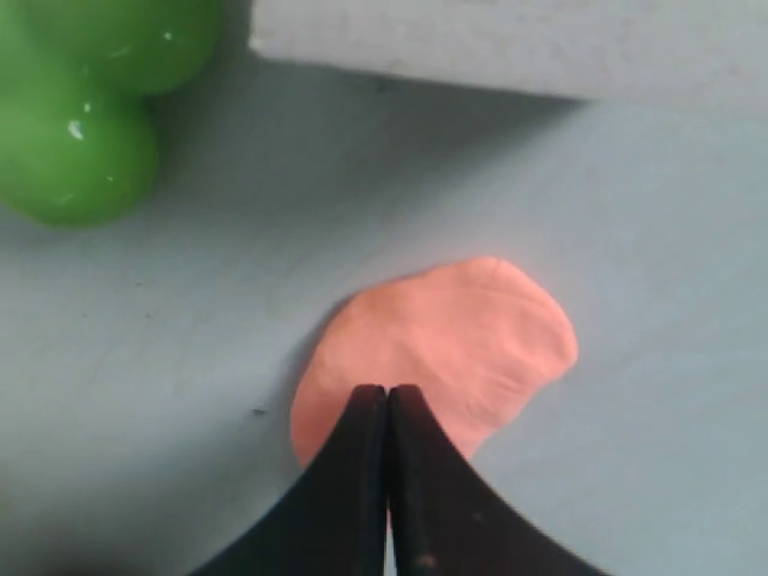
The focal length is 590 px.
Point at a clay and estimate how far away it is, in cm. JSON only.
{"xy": [471, 330], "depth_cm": 12.7}
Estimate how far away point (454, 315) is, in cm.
12.7
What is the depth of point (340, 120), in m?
0.124
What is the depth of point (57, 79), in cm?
10.0
